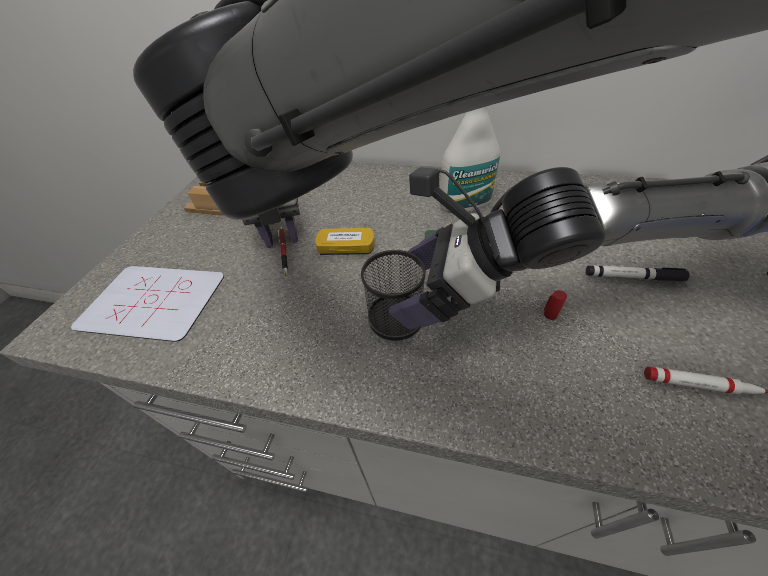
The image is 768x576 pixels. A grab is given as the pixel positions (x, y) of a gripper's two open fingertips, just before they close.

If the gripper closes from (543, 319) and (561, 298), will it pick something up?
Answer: Yes

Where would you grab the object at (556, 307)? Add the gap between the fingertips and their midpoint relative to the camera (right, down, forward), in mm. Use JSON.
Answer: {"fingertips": [[537, 303], [567, 315]], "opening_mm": 41, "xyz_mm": [236, 30, 472]}

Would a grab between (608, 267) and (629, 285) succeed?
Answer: Yes

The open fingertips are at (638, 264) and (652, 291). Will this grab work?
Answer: Yes

